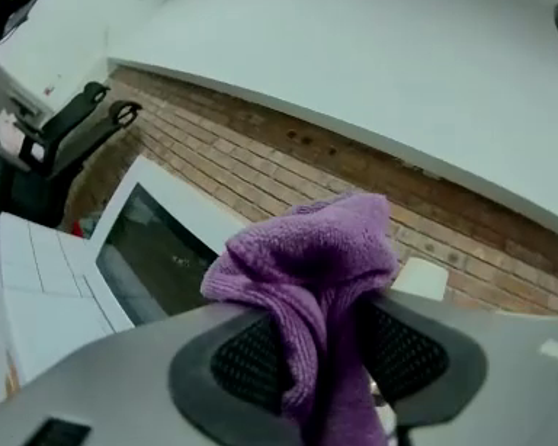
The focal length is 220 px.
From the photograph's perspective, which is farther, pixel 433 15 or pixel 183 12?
pixel 183 12

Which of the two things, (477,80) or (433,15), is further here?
(433,15)

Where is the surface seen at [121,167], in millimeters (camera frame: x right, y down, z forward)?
(-934, -282, 1164)

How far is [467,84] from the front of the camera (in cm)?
51.4

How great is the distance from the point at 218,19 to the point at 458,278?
191.0 centimetres

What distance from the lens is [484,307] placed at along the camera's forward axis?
1.656 feet

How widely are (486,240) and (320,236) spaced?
30.93 inches

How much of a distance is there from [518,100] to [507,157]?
0.297m

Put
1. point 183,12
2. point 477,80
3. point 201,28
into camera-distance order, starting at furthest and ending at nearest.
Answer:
1. point 183,12
2. point 201,28
3. point 477,80

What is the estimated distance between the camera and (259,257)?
9.7 centimetres

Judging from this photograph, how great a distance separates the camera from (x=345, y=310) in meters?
0.099

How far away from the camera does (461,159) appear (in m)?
0.490

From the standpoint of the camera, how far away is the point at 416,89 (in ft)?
1.895

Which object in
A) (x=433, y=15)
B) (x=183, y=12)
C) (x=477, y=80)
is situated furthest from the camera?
(x=183, y=12)

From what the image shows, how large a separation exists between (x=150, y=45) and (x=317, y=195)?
1.809m

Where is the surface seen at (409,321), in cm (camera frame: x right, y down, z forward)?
(4.5, 3.8, 7.0)

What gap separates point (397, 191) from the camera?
670 mm

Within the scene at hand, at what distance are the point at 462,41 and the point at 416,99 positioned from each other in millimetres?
497

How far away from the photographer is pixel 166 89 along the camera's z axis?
4.088 feet

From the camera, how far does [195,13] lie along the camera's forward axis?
1254mm

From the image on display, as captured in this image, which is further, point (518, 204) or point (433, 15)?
point (433, 15)

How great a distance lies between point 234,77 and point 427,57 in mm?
845

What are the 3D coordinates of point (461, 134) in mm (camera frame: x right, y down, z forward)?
(562, -258, 500)
